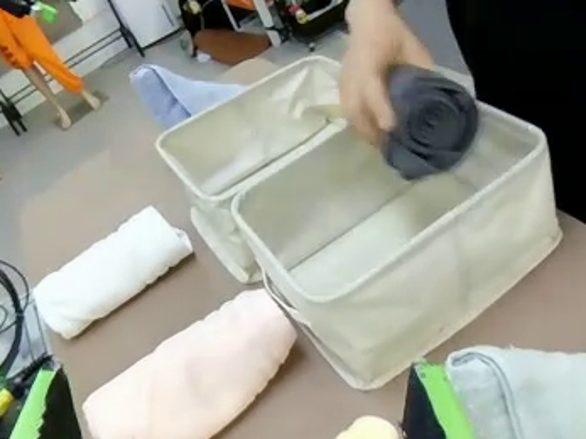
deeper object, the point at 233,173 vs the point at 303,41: The point at 303,41.
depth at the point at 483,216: 53.5cm.
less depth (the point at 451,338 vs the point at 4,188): The point at 451,338.
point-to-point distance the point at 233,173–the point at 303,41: 257.7cm.
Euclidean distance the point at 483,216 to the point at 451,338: 13.4cm.
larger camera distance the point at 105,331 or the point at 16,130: The point at 16,130.
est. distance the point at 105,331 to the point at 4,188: 303.3cm.
